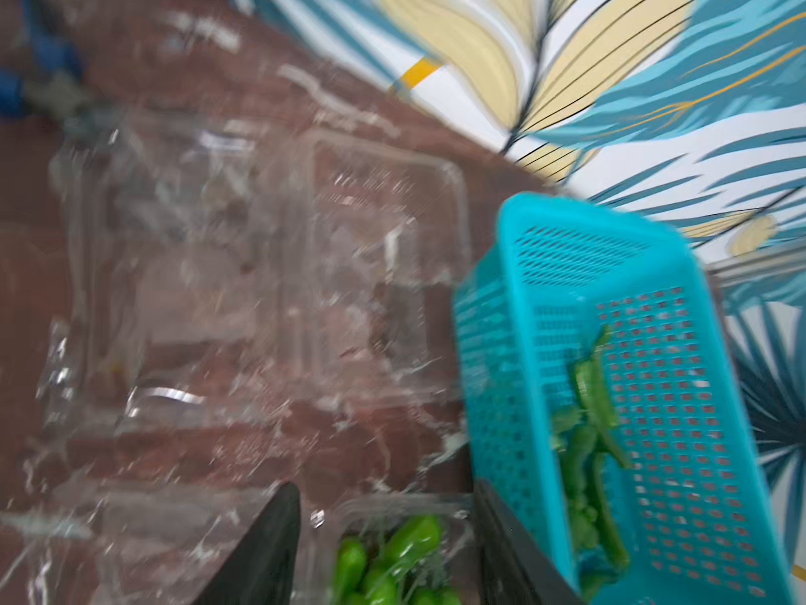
Is the green pepper @ (612, 543) positioned to the left or right of the gripper in this frame? right
Is the teal basket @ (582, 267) positioned to the left or right of the gripper in this frame? right
What's the depth of the teal basket in this frame? 34.6 centimetres
Measured only along the gripper's pointing direction, how far away from the fingertips is the green pepper @ (612, 543)? 11.7 centimetres
